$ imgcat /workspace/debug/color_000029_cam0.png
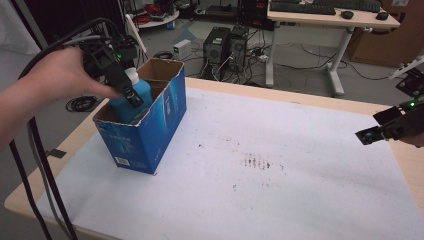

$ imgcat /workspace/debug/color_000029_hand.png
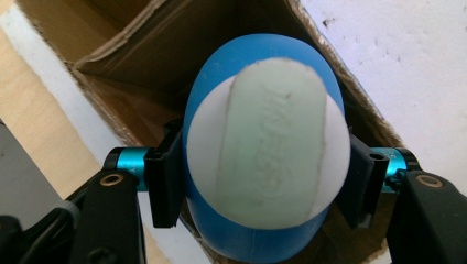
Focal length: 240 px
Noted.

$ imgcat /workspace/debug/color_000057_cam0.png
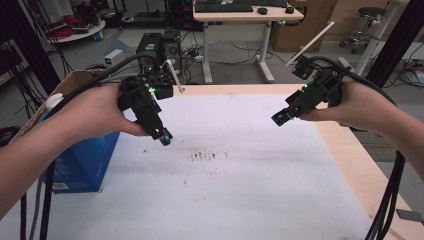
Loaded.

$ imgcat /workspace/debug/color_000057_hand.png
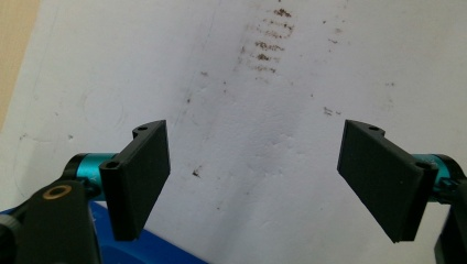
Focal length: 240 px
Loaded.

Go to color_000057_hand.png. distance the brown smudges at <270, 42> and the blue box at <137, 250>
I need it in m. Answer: Roughly 0.244 m in a straight line.
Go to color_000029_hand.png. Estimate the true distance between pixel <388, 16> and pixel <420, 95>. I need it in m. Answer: Roughly 0.091 m.
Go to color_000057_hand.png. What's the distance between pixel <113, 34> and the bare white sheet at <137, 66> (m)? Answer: About 0.045 m apart.
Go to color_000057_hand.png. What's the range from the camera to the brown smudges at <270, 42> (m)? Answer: Roughly 0.231 m from the viewpoint.
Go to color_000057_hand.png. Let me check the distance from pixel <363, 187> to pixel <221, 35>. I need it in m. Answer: Just about 0.198 m.
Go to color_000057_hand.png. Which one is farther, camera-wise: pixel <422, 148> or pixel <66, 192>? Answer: Pixel <422, 148>, by depth.
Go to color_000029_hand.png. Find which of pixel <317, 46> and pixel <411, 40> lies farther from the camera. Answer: It's pixel <411, 40>.
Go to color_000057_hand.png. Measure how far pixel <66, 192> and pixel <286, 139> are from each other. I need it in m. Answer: ~0.194 m
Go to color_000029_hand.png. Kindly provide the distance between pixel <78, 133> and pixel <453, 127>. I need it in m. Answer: It comes to 0.423 m.
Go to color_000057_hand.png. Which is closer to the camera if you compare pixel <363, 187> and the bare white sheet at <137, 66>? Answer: Pixel <363, 187> is closer to the camera.
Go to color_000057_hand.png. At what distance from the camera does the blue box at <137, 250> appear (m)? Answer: That's 0.237 m.
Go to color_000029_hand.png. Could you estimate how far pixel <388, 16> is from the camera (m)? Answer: 0.251 m.
